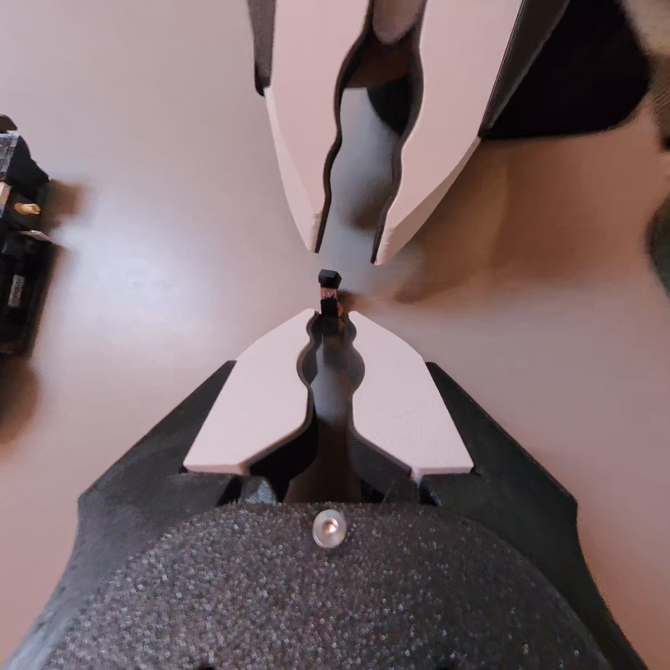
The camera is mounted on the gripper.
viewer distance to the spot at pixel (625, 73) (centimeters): 17.4
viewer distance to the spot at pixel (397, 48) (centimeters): 12.2
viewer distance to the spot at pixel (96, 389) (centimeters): 14.1
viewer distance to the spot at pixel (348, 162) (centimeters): 17.9
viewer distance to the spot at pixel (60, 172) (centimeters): 17.3
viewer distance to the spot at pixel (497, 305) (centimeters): 15.8
